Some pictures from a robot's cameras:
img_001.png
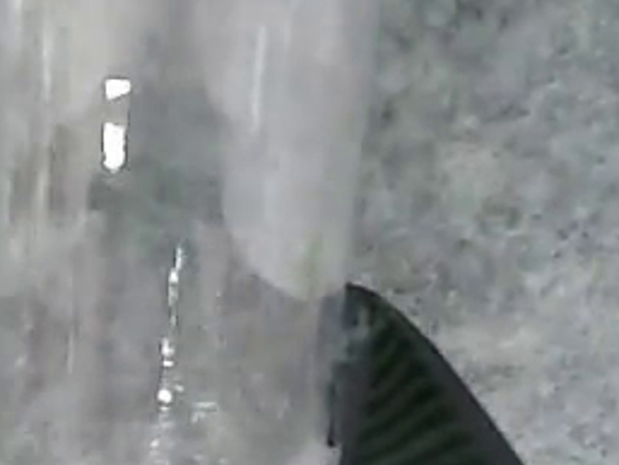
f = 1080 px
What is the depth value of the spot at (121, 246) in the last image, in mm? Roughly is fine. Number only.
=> 126
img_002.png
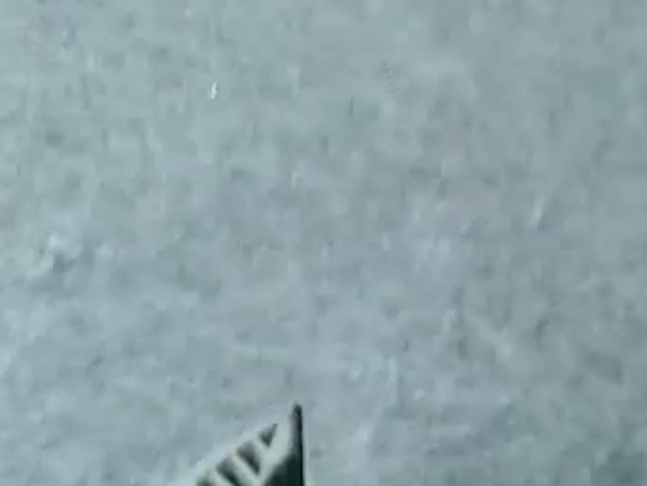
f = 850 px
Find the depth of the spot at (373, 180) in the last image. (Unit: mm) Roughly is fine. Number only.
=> 306
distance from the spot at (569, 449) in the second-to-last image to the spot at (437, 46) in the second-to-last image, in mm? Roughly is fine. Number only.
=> 62
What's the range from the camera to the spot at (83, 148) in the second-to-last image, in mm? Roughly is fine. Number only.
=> 122
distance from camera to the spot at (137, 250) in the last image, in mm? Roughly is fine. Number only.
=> 285
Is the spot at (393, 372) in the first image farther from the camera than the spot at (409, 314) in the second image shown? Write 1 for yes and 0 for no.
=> 0
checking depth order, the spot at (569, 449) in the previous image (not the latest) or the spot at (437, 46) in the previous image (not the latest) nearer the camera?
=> spot at (437, 46) in the previous image (not the latest)
